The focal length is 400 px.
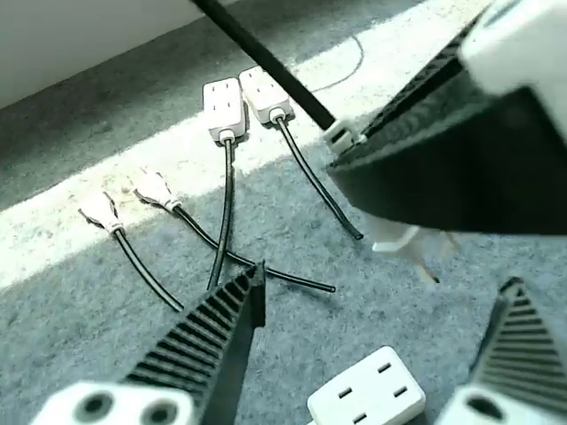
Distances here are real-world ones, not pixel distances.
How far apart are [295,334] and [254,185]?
0.113 m

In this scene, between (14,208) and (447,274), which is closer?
(447,274)

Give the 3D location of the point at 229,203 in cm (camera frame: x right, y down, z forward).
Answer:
(-3.7, -0.6, 27.7)

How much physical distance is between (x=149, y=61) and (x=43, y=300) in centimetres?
25.4

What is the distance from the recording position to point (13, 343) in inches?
9.86

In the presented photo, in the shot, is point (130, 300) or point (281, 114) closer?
point (130, 300)

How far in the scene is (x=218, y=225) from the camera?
0.275 meters

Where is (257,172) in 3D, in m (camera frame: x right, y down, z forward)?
(-0.019, -0.030, 0.296)

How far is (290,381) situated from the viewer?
0.690 ft

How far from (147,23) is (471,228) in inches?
17.29

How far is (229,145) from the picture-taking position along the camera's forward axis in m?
0.310

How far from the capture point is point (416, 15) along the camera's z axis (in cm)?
37.1

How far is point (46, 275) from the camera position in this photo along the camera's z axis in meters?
0.276

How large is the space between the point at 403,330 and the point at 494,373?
140 millimetres

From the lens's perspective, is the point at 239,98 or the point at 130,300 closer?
the point at 130,300

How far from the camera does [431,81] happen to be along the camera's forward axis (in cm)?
10.9

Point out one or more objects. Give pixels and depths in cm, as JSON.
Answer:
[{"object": "white outlet socket", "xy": [365, 401], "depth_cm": 18.2}]

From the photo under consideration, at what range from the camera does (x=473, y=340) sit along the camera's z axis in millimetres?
206
